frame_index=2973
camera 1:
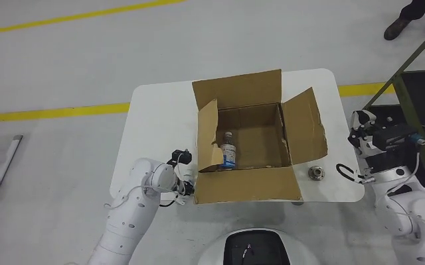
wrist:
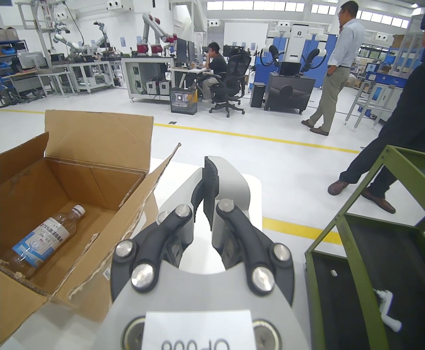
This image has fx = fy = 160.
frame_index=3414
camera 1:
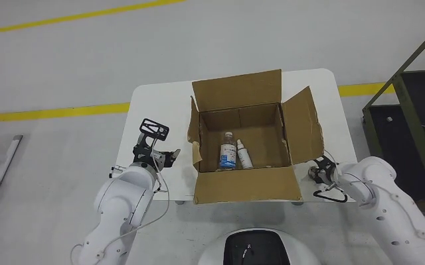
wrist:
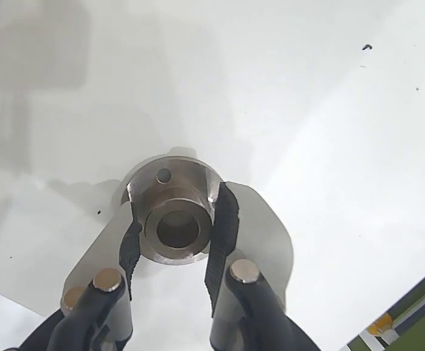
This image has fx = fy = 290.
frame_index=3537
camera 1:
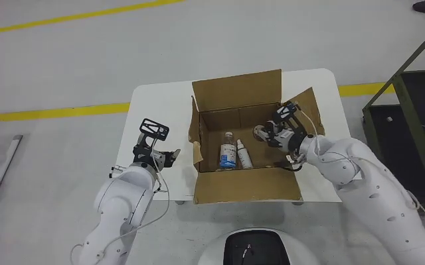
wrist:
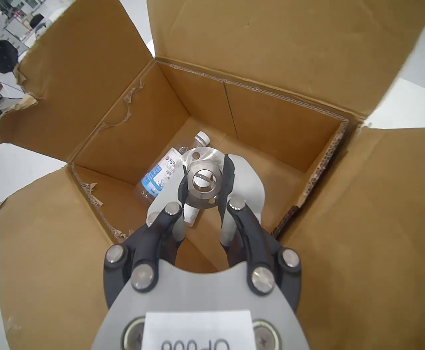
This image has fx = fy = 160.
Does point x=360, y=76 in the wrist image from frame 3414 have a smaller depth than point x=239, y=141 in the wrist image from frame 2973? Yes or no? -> Yes
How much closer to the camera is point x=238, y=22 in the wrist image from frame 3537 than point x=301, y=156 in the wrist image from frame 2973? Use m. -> 1.69 meters
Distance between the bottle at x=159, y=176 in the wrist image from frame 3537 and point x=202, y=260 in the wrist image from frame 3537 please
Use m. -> Around 0.16 meters
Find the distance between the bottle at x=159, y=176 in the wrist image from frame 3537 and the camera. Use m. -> Around 0.29 meters
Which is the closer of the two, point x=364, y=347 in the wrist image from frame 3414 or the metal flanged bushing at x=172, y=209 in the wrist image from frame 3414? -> The metal flanged bushing at x=172, y=209 in the wrist image from frame 3414
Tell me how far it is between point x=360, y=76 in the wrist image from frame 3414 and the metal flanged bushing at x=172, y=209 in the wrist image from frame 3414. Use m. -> Around 0.11 meters
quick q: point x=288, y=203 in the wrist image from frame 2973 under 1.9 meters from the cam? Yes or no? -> Yes
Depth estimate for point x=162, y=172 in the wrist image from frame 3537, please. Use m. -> Around 0.29 meters
